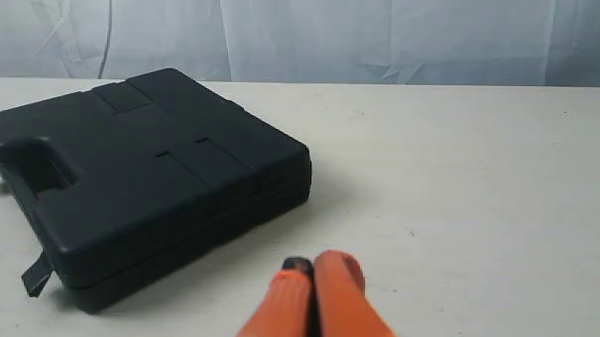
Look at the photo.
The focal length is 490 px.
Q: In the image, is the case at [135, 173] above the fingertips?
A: yes
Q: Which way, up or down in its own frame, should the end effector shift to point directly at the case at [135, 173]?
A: down
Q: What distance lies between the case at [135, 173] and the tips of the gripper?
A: approx 278 mm
